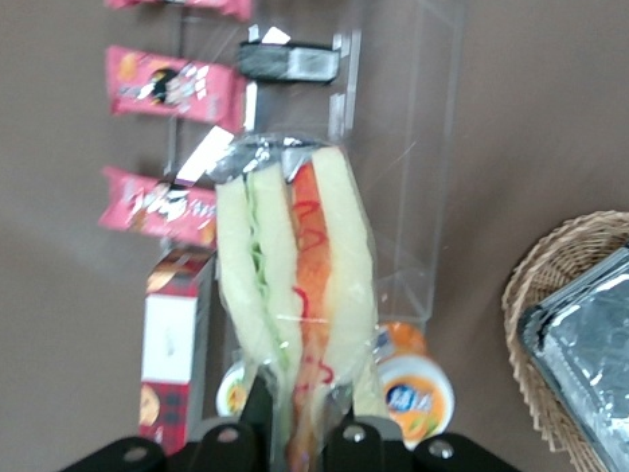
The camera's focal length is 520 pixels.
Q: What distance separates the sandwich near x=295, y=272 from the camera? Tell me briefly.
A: Somewhere near 15.4 cm.
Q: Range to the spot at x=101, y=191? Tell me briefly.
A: About 52.9 cm.
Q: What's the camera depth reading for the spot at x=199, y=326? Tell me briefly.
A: That's 45.4 cm.
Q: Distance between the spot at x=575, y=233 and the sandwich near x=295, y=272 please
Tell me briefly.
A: The distance is about 38.5 cm.
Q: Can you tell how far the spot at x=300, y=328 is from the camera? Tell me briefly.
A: I'd say 14.4 cm.
